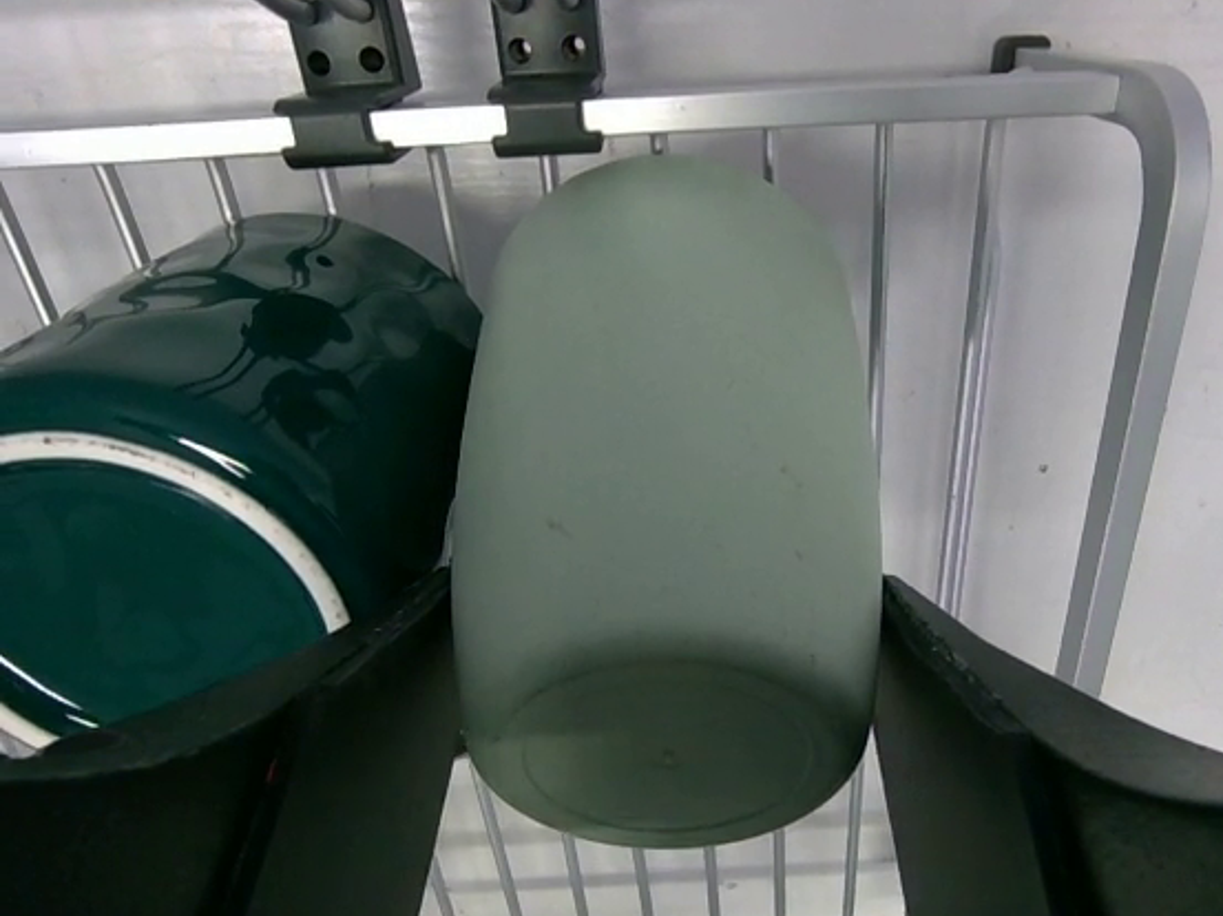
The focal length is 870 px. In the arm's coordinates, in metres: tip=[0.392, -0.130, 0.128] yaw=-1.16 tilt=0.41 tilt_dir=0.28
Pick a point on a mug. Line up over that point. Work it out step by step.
Mug: pixel (228, 434)
Spot straight below the gripper: (670, 588)
Error right in the picture ≈ -0.061 m
Error up in the picture ≈ 0.035 m
Picture right, in the arm's axes = (cos(yaw), sin(yaw)) = (cos(-1.16), sin(-1.16)) = (0.399, -0.917)
Picture up, in the arm's axes = (-sin(yaw), cos(yaw)) = (0.917, 0.399)
Move = error right * picture right + error up * picture up = -0.061 * (0.399, -0.917) + 0.035 * (0.917, 0.399) = (0.008, 0.070) m
Target = tip + move = (0.392, -0.130) + (0.008, 0.070) = (0.400, -0.060) m
Length of the move = sqrt(0.008^2 + 0.070^2) = 0.070 m
Lined up before the move (within 0.02 m)? 0.070 >= 0.02, so no
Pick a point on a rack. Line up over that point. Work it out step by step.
Rack: pixel (1153, 102)
Spot straight below the gripper: (670, 588)
Error right in the picture ≈ 0.081 m
Error up in the picture ≈ 0.077 m
Picture right, in the arm's axes = (cos(yaw), sin(yaw)) = (cos(-1.16), sin(-1.16)) = (0.399, -0.917)
Picture up, in the arm's axes = (-sin(yaw), cos(yaw)) = (0.917, 0.399)
Move = error right * picture right + error up * picture up = 0.081 * (0.399, -0.917) + 0.077 * (0.917, 0.399) = (0.103, -0.044) m
Target = tip + move = (0.392, -0.130) + (0.103, -0.044) = (0.495, -0.174) m
Length of the move = sqrt(0.103^2 + (-0.044)^2) = 0.112 m
Lined up before the move (within 0.02 m)? 0.112 >= 0.02, so no
